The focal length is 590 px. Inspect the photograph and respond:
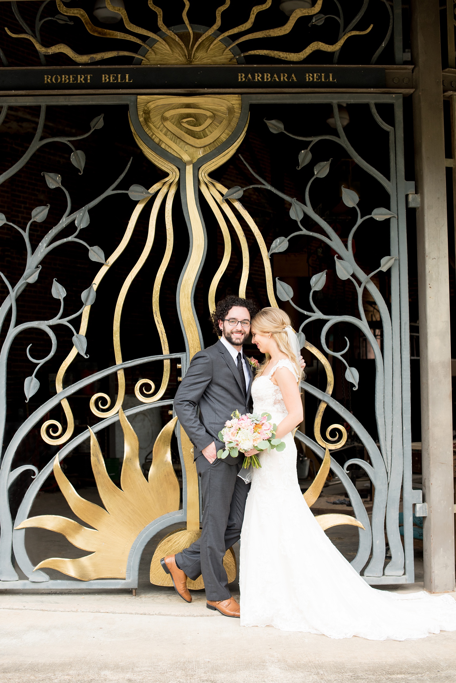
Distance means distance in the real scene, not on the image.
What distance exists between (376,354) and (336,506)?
10.4 ft

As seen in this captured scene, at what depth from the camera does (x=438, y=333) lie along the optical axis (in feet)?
13.3

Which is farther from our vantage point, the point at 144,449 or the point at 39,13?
the point at 144,449

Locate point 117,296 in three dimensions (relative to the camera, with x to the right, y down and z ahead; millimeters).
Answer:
(-2047, -827, 10922)

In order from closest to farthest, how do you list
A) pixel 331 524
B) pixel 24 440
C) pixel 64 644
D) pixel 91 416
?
pixel 64 644 < pixel 331 524 < pixel 24 440 < pixel 91 416

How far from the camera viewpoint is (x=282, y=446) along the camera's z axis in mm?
3498

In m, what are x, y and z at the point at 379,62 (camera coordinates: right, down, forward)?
(1.58, -2.91, 6.18)

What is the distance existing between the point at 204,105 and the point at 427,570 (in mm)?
3597

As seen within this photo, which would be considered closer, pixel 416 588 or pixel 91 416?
pixel 416 588

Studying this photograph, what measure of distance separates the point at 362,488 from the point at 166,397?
14.9 ft

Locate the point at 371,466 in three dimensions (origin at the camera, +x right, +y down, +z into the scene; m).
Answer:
(0.99, 0.87, 4.11)

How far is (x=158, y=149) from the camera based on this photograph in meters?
4.24

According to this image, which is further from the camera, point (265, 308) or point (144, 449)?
point (144, 449)

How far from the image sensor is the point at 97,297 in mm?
10570

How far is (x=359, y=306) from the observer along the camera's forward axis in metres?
4.06

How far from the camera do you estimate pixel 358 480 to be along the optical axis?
8539 millimetres

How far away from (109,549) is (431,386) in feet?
8.10

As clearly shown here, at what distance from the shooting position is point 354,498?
4.10 meters

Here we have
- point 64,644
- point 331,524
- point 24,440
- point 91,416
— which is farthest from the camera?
point 91,416

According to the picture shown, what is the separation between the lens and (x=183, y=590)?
3916 mm

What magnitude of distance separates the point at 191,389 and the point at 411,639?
6.24 ft

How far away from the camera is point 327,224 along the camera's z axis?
4.14 m

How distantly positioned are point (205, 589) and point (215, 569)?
19.0 inches
